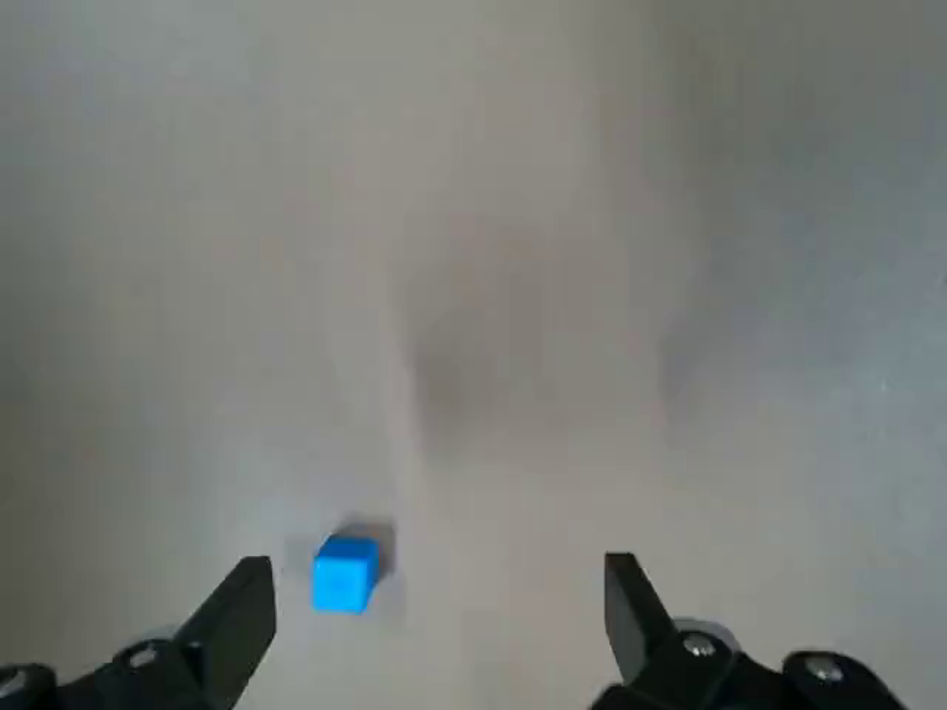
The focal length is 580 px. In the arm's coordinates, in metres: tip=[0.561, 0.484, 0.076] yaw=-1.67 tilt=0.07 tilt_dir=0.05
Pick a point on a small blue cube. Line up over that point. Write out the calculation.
Small blue cube: at (346, 561)
Spot straight below the gripper: (456, 488)
Offset right in the picture ≈ -0.039 m
Offset up in the picture ≈ -0.022 m
Picture right, in the arm's axes = (cos(yaw), sin(yaw)) = (cos(-1.67), sin(-1.67)) = (-0.099, -0.995)
Picture up, in the arm's axes = (-sin(yaw), cos(yaw)) = (0.995, -0.099)
Move = offset right × picture right + offset up × picture up = -0.039 × (-0.099, -0.995) + (-0.022) × (0.995, -0.099) = (-0.018, 0.041) m
Target = tip + move = (0.561, 0.484) + (-0.018, 0.041) = (0.543, 0.525) m
Length of the move = √((-0.018)² + 0.041²) = 0.045 m
Lined up before the move (within 0.02 m)? 0.045 ≥ 0.02, so no
